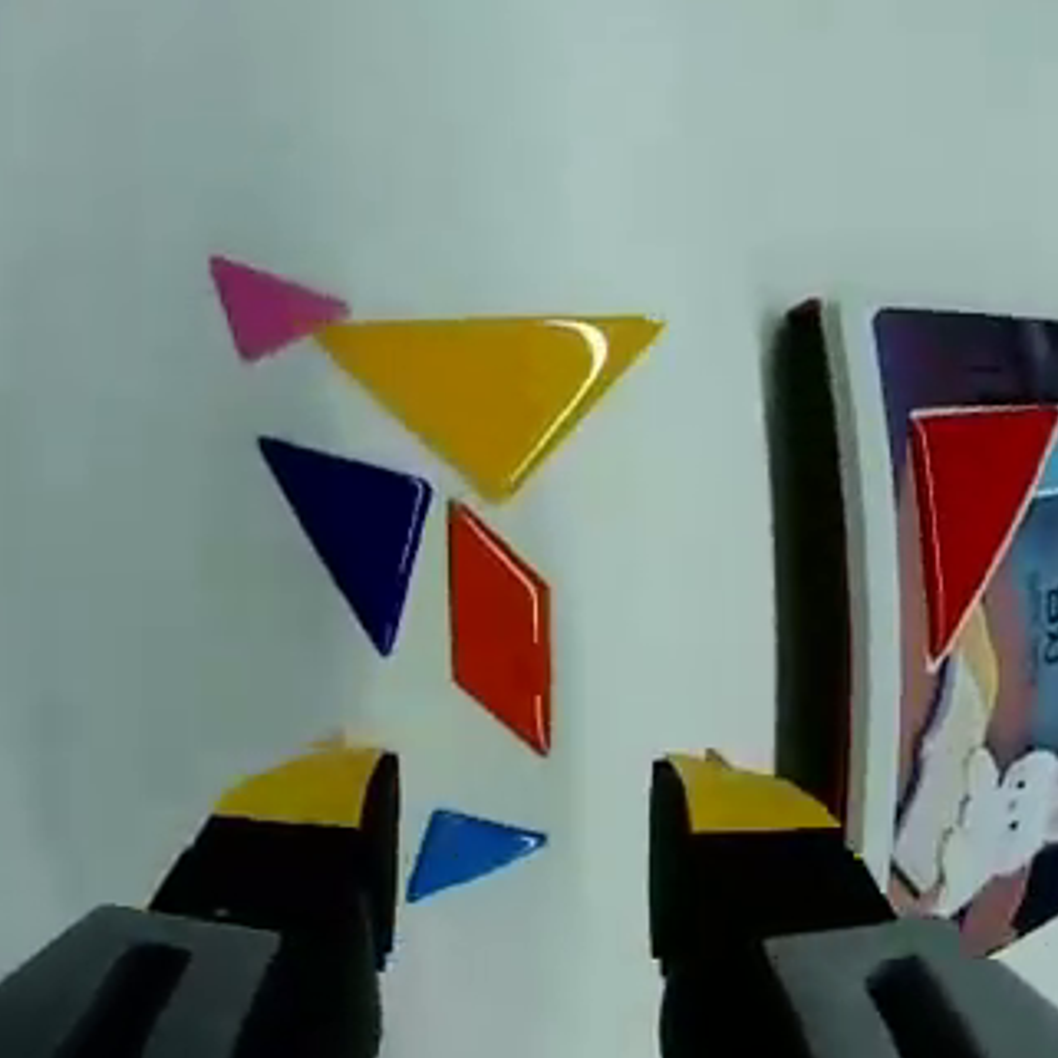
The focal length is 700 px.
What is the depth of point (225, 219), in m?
0.157
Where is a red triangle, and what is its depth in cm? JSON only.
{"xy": [977, 456], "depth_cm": 14.9}
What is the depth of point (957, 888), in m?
0.135
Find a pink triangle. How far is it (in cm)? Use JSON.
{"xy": [271, 314], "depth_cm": 15.6}
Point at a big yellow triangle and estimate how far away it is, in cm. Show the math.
Location: (492, 390)
Opposite edges: (489, 318), (489, 499)
Size in pixels = 499 − 318 = 181 px
True size ≈ 4.2 cm
Distance from the camera = focal length × true size ÷ size in pixels = 700 × 4.2 ÷ 181 = 16.2 cm
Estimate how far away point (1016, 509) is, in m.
0.149
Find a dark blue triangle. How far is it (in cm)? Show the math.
Location: (360, 512)
Opposite edges: (318, 549), (425, 483)
Size in pixels = √((425 − 318)² + (549 − 483)²) = 126 px
True size ≈ 2.9 cm
Distance from the camera = focal length × true size ÷ size in pixels = 700 × 2.9 ÷ 126 = 16.1 cm
